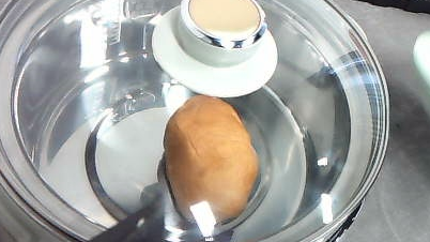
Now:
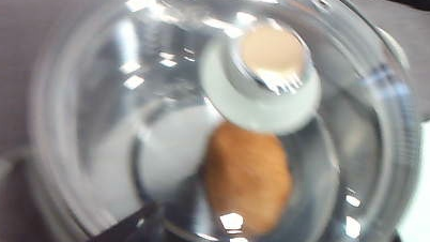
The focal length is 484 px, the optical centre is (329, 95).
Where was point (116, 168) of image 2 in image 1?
[72, 167]
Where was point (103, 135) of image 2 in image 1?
[56, 132]
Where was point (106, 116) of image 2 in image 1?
[58, 111]
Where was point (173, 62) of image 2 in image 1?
[130, 59]
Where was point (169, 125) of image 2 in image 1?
[128, 124]
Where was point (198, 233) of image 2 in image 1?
[165, 227]
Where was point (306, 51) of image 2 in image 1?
[259, 12]
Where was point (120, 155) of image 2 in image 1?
[77, 154]
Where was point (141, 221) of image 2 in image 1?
on the gripper
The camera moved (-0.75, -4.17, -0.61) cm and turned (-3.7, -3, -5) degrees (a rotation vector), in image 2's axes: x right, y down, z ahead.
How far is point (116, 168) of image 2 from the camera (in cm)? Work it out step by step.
Same point in image 1: (72, 167)
Lens distortion: small
With the camera's turn undone = (72, 167) rotated by (3.7, 3, 5) degrees = (101, 113)
Shift in y = 113 - 168 = -55 px
Pixels from centre = 113 - 95 = 18 px
Depth = (focal length * move down - pixels from centre * move ahead) / shift = (484 * (-4.17) - 18 * (-0.61)) / (-55) = (-2018.28 - (-10.98)) / (-55) = -2007.3 / (-55) = 36.5 cm
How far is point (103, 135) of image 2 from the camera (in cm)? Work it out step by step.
Same point in image 1: (56, 132)
Lens distortion: small
With the camera's turn undone = (56, 132) rotated by (3.7, 3, 5) degrees = (88, 78)
Shift in y = 78 - 135 = -57 px
Pixels from centre = 78 - 95 = -17 px
Depth = (focal length * move down - pixels from centre * move ahead) / shift = (484 * (-4.17) - (-17) * (-0.61)) / (-57) = (-2018.28 - 10.37) / (-57) = -2028.65 / (-57) = 35.6 cm
